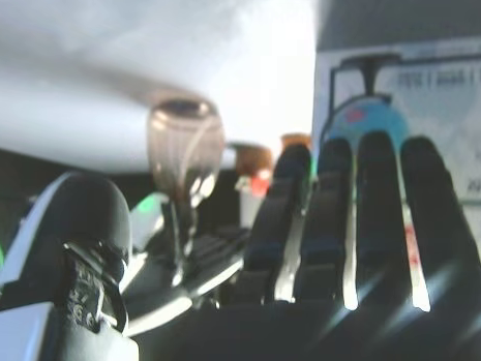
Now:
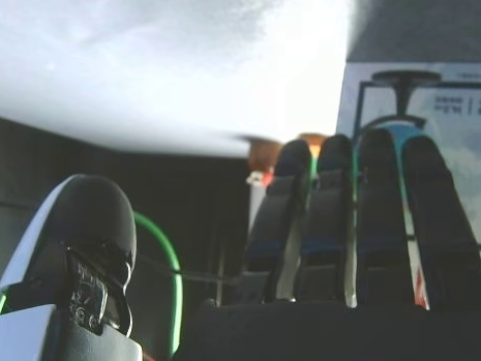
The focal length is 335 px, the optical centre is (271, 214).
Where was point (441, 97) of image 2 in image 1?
[403, 74]
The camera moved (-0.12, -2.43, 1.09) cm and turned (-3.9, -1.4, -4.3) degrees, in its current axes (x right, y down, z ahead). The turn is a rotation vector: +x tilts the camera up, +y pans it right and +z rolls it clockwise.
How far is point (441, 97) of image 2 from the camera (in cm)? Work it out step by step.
Match in image 1: (403, 74)
Lens distortion: small
Without the rotation = (403, 74) rotated by (3.9, 1.4, 4.3) degrees = (428, 56)
Shift in y = 56 - 97 = -41 px
Pixels from centre = 56 - 214 = -158 px
Depth = (focal length * move down - pixels from centre * move ahead) / shift = (335 * (-2.43) - (-158) * 1.09) / (-41) = (-814.05 - (-172.22)) / (-41) = -641.83 / (-41) = 15.7 cm
